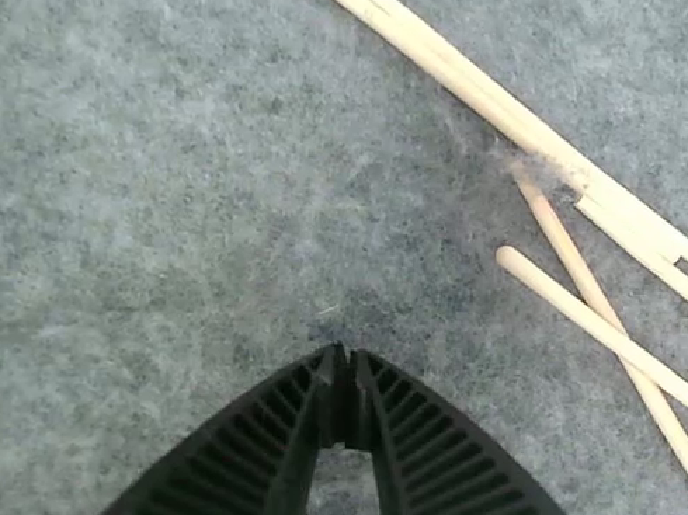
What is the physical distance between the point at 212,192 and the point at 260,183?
0.012 metres

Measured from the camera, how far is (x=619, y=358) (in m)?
0.180

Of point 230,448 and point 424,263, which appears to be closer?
point 230,448

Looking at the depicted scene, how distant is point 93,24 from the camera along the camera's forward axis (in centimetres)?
16.0

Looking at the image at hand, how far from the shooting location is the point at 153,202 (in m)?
0.155

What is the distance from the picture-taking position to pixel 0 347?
0.456ft

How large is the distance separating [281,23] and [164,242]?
6.8cm

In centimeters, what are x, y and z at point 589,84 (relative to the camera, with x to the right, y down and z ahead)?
(7.8, -5.5, 19.9)

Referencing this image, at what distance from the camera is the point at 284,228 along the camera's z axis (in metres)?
0.161

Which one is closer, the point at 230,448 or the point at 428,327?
the point at 230,448

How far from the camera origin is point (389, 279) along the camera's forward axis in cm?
16.6

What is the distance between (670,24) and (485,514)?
0.200 meters

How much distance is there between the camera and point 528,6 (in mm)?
199

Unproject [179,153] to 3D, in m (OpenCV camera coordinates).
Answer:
(-0.040, -0.025, 0.159)

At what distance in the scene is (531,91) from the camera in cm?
19.2

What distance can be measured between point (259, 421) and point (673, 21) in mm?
201

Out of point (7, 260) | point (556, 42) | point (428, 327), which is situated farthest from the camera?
point (556, 42)

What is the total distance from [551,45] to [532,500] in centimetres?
15.6

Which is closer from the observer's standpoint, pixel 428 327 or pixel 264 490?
pixel 264 490

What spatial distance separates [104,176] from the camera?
6.02 inches

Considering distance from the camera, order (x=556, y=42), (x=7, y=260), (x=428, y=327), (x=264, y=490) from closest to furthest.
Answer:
(x=264, y=490), (x=7, y=260), (x=428, y=327), (x=556, y=42)

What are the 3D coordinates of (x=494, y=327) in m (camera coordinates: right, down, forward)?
(0.041, 0.019, 0.171)

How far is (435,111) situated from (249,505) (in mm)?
126
